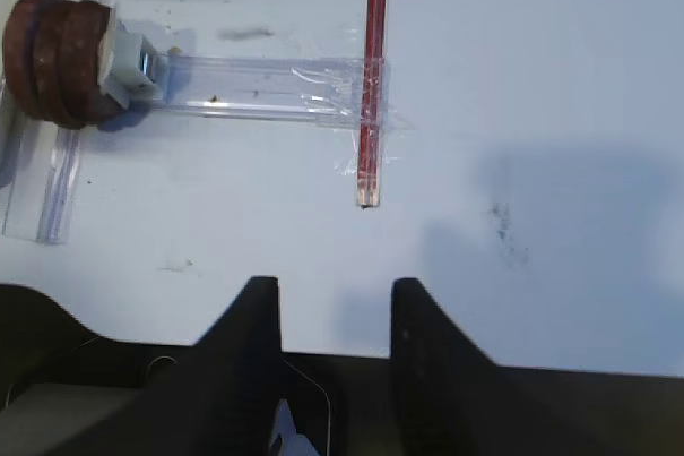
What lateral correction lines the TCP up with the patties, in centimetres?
left: 13.0
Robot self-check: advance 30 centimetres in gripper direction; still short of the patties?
no
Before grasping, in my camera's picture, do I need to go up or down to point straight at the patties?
up
